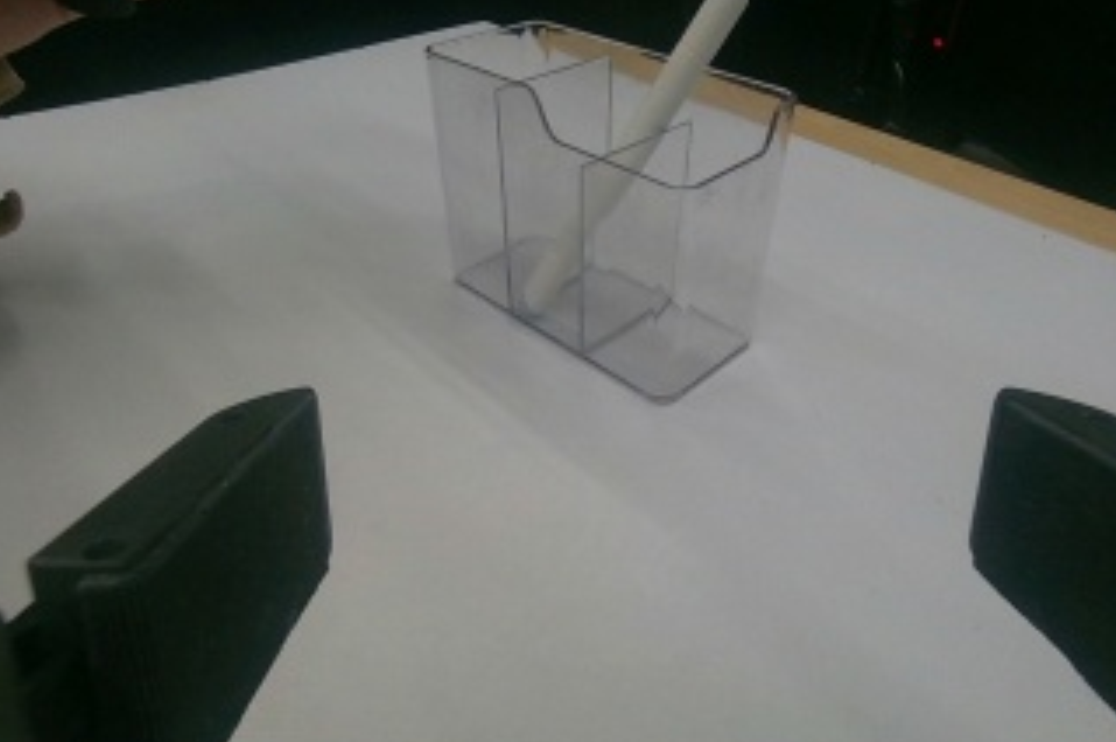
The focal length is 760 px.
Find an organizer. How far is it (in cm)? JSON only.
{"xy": [655, 208], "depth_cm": 23.2}
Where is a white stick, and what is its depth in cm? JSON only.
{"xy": [722, 8], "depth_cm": 25.5}
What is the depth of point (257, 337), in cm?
30.9
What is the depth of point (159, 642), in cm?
6.2
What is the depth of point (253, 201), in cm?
40.5
